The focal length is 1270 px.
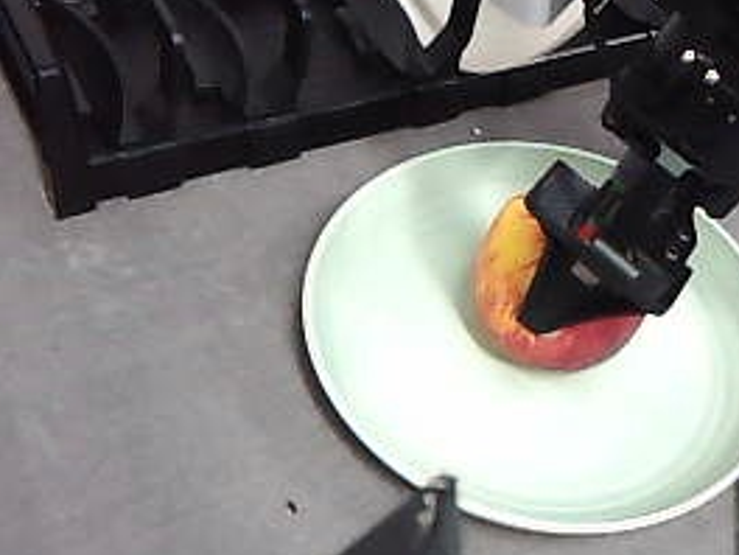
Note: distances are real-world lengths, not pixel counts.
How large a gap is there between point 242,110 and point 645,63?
0.22m

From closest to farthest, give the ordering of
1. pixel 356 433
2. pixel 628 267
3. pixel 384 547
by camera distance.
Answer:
pixel 384 547
pixel 628 267
pixel 356 433

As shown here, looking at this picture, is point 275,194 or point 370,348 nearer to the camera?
point 370,348

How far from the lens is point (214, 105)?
58.4 centimetres

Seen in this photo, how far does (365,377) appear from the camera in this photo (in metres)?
0.51

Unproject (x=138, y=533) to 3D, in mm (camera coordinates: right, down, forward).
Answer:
(-79, 89, 469)

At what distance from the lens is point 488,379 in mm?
517

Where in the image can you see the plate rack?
[191, 63]

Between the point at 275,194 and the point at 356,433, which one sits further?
the point at 275,194

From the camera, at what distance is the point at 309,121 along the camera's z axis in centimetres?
58.2

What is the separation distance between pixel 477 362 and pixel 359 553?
0.41 meters

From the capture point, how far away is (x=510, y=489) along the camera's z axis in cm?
48.5

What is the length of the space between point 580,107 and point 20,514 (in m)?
0.32

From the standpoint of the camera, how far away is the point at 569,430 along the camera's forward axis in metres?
0.50

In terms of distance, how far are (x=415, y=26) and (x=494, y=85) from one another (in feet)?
0.17

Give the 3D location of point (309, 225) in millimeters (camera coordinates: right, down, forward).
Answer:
(-26, -23, 567)

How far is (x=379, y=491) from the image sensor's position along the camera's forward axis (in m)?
0.49

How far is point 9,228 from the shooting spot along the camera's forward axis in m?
0.55
